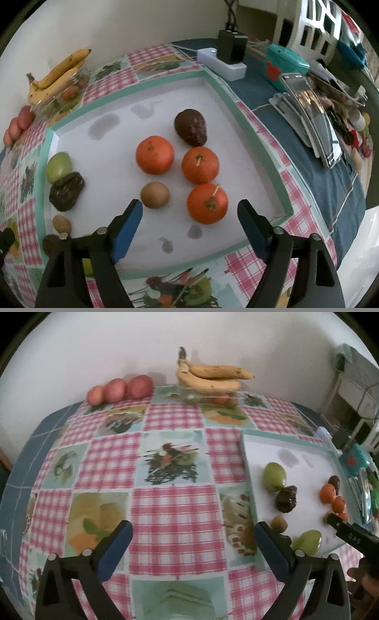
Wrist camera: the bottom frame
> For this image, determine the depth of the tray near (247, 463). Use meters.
About 0.206 meters from the camera.
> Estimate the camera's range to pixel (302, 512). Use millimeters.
Its depth is about 194 millimeters.
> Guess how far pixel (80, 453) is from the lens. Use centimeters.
Approximately 24.6 centimeters.
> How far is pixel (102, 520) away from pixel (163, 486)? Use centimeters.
The distance is about 10.9 centimeters.
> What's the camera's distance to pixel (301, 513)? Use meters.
Approximately 0.193 meters.
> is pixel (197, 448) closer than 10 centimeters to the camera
no
